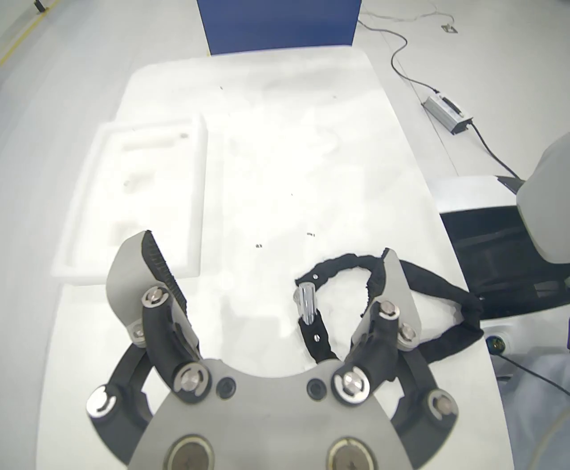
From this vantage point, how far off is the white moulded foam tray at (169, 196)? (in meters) ~0.325 m.
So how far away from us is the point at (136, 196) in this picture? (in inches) ~13.0 in.
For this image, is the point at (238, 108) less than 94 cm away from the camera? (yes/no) Yes.
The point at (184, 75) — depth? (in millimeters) ~497 mm.
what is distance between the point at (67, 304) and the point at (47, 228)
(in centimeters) ~115.3 cm.
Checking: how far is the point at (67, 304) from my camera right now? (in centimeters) ~29.7 cm.
